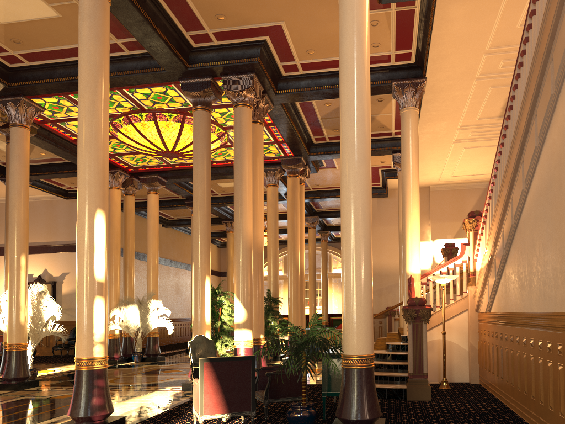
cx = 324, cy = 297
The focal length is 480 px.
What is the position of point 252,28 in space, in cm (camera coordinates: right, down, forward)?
(-120, -452, 807)

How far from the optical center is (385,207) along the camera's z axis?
19.3m

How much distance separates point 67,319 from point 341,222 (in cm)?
1677

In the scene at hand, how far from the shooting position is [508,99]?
6299mm

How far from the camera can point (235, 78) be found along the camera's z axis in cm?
897

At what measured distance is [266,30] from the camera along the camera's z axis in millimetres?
8125

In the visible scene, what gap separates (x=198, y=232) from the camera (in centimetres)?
911

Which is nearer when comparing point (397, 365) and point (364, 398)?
point (364, 398)

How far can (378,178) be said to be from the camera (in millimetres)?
17269

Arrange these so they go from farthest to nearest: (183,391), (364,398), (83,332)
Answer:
(183,391), (83,332), (364,398)

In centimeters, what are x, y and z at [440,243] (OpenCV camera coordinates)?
(465, -210, 1874)

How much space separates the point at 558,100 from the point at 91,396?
5902mm

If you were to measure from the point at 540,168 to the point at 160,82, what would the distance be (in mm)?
7344

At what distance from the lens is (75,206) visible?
18776 millimetres

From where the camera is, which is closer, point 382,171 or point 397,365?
point 397,365

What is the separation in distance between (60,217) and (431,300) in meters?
15.9

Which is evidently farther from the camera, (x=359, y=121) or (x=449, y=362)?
(x=449, y=362)

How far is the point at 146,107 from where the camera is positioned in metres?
11.0

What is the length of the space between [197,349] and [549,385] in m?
4.97

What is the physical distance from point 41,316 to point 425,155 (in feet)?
38.0

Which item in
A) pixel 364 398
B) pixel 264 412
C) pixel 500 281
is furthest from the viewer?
pixel 500 281

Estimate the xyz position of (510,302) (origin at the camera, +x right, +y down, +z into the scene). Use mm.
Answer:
(2643, 74, 6676)

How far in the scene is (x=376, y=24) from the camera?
8.05m
